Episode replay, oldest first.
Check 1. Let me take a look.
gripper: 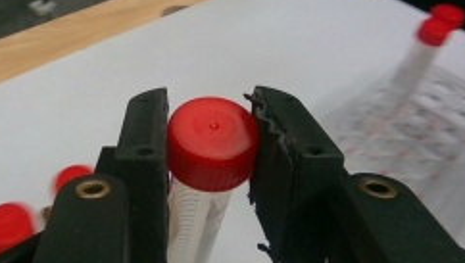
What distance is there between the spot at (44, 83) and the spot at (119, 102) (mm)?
79 millimetres
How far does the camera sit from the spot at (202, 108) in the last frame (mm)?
88 millimetres
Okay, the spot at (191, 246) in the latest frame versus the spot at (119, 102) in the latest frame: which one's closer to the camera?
the spot at (191, 246) in the latest frame
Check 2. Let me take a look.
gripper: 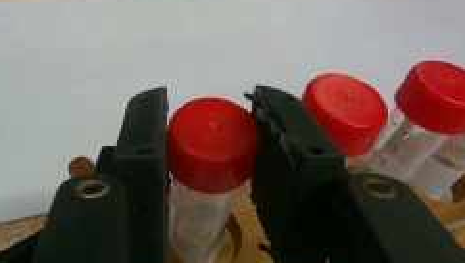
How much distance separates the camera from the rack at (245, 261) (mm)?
128 millimetres
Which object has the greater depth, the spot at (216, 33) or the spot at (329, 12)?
the spot at (329, 12)
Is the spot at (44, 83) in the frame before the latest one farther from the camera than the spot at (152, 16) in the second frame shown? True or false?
true
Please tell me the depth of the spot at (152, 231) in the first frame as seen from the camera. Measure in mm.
76 millimetres
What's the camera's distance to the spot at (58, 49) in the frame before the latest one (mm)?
459 millimetres
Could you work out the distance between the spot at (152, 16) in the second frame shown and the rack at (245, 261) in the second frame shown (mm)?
238 millimetres
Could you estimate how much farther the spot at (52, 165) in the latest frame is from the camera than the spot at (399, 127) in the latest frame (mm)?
93 millimetres
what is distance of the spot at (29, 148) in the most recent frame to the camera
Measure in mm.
224 millimetres
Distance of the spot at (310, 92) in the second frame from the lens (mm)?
95 millimetres
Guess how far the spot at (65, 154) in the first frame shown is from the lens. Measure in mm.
338 millimetres
